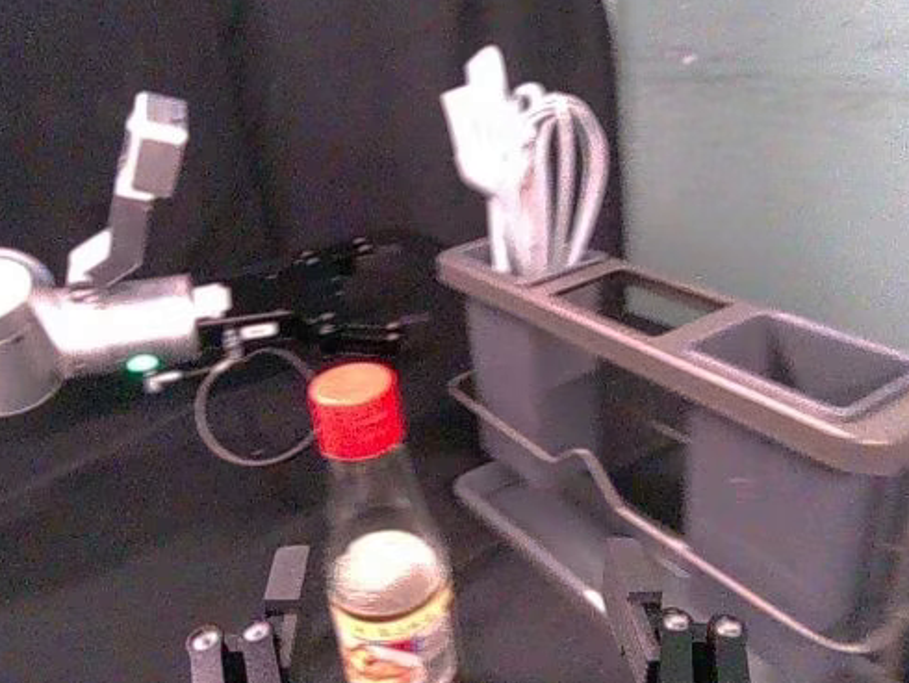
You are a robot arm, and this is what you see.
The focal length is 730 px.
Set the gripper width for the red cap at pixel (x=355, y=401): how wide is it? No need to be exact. approx. 29 mm
